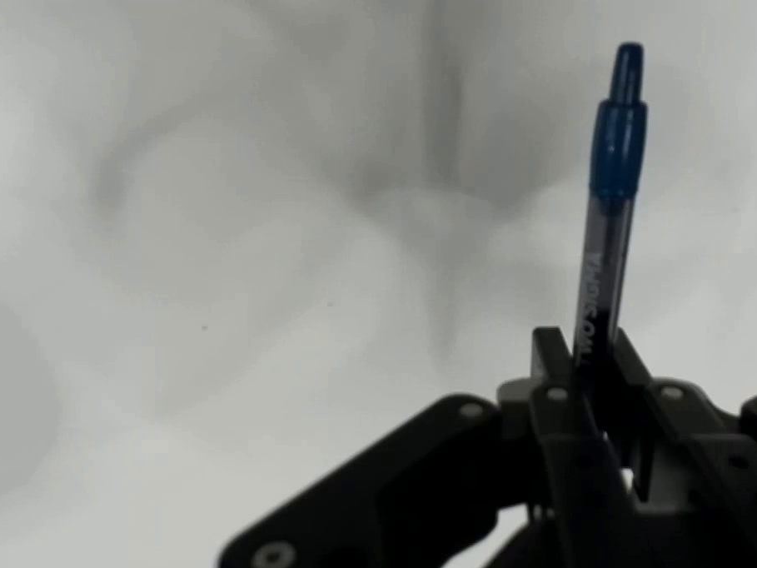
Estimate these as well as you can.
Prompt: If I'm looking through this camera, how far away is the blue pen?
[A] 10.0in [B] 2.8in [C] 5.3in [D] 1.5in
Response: C

